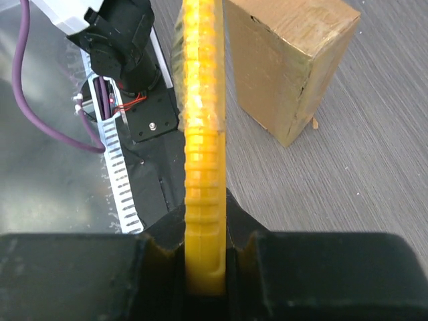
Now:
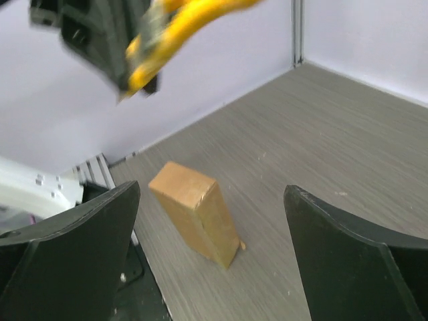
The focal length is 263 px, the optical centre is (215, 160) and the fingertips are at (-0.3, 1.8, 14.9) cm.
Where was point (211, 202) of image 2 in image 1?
[332, 53]
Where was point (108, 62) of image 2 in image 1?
out of view
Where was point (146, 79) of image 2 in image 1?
out of view
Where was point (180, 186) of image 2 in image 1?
[290, 10]
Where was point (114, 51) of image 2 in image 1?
out of view
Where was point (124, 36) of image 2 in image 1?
out of view
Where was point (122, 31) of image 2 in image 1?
out of view
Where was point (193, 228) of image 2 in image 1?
[274, 88]
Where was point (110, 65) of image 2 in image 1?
out of view
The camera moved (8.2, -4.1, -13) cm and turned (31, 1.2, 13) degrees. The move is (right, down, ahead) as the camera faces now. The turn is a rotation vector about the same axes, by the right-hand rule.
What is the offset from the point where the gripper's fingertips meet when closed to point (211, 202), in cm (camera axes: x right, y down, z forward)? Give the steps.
Match in image 1: (332, 53)
Lens distortion: small
Without the rotation = (332, 53) rotated by (-31, -1.2, -13) degrees = (307, 179)
Disparity in x = 307 - 211 = 96 px
Pixels from centre = 307 - 215 = 92 px
Depth = (focal length * move right - pixels from centre * move ahead) / disparity = (263 * 8.2 - 92 * (-13)) / 96 = (2156.6 - (-1196)) / 96 = 3352.6 / 96 = 34.9 cm
Right of the camera = (x - centre x) * depth / focal length = (211 - 215) * 34.9 / 263 = -0.5 cm
Down from the camera = (y - centre y) * depth / focal length = (202 - 160) * 34.9 / 263 = 5.6 cm
From the fingertips = (right, down, depth) - fingertips = (-0.5, 5.6, 34.9) - (-0.3, 1.8, 14.9) = (-0.2, 3.8, 20.0) cm
Would closing now pinch that exact spot? no
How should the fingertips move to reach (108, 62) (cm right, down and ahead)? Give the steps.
Match in image 1: out of view, so can't triangulate
Estimated depth ≈ 15.0 cm
Right of the camera = (x - centre x) * depth / focal length = (108 - 215) * 15.0 / 263 = -6.1 cm
Down from the camera = (y - centre y) * depth / focal length = (62 - 160) * 15.0 / 263 = -5.6 cm
From the fingertips = (right, down, depth) - fingertips = (-6.1, -5.6, 15.0) - (-0.3, 1.8, 14.9) = (-5.8, -7.4, 0.1) cm
Would closing now pinch that exact spot? no
